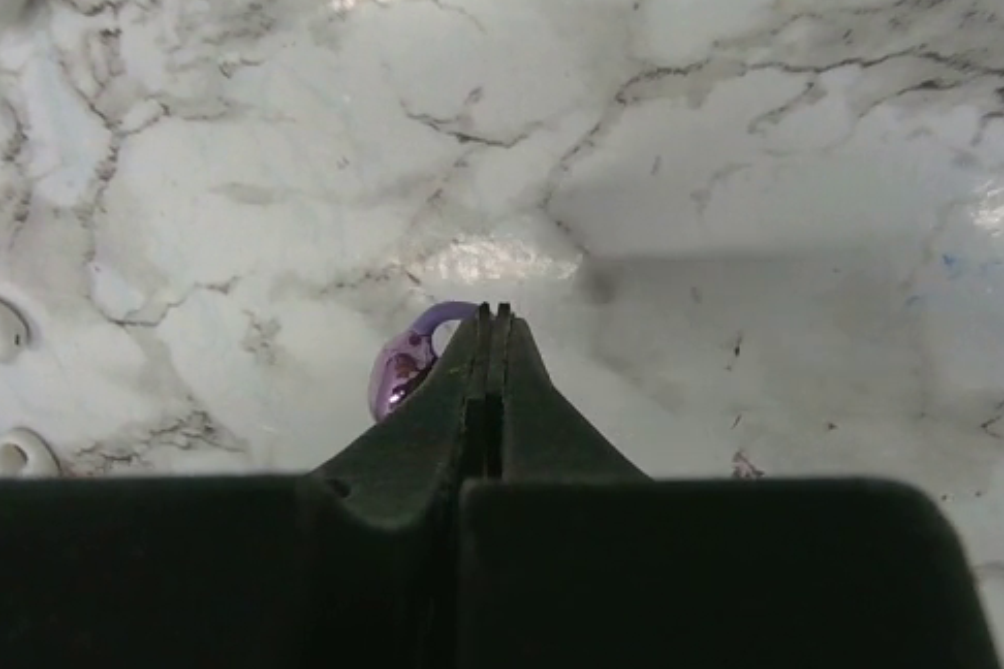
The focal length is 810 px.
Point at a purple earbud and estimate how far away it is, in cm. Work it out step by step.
Pixel: (408, 358)
Endpoints: (370, 404), (451, 302)
Size in pixels = sqrt((451 - 370)^2 + (404 - 302)^2) = 130 px
Actual size: about 2.4 cm
Depth = focal length * actual size / size in pixels = 810 * 2.4 / 130 = 15.0 cm
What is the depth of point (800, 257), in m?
0.16
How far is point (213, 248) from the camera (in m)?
0.22
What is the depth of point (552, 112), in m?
0.17
